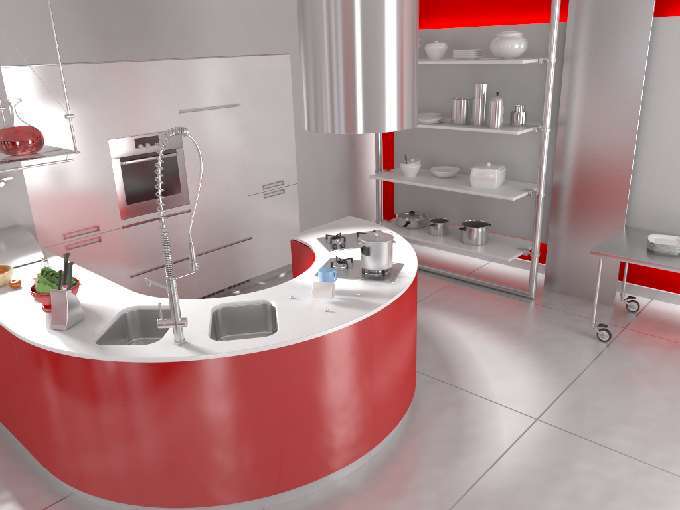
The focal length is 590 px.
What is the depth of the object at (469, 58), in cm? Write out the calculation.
Endpoints: (452, 57), (482, 57)
True size: about 24.8 cm
Size in the image = 482 - 452 = 30 px
Depth = focal length * true size / size in the image = 590 * 24.8 / 30 = 487.7 cm
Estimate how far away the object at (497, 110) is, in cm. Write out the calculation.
Endpoints: (497, 91), (496, 129)
True size: about 29.2 cm
Size in the image = sqrt((497 - 496)^2 + (129 - 91)^2) = 38 px
Depth = focal length * true size / size in the image = 590 * 29.2 / 38 = 453.4 cm
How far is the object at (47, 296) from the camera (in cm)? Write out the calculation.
Endpoints: (31, 292), (79, 285)
True size: about 24.9 cm
Size in the image = sqrt((79 - 31)^2 + (292 - 285)^2) = 49 px
Depth = focal length * true size / size in the image = 590 * 24.9 / 49 = 299.8 cm
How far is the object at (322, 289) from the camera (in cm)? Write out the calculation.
Endpoints: (312, 290), (335, 290)
True size: about 11.4 cm
Size in the image = 335 - 312 = 23 px
Depth = focal length * true size / size in the image = 590 * 11.4 / 23 = 292.4 cm
